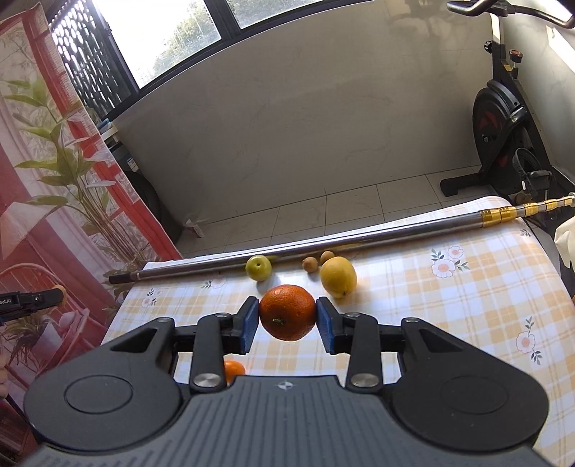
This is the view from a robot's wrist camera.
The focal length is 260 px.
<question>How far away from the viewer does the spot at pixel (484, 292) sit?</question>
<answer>about 295 mm</answer>
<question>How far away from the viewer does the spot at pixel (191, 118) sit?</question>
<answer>about 1342 mm</answer>
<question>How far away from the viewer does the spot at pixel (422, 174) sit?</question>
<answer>about 1340 mm</answer>
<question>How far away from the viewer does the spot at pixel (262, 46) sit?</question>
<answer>about 1036 mm</answer>
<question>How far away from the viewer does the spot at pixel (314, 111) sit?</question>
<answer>about 1233 mm</answer>
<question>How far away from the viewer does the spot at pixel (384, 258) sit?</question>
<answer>about 423 mm</answer>
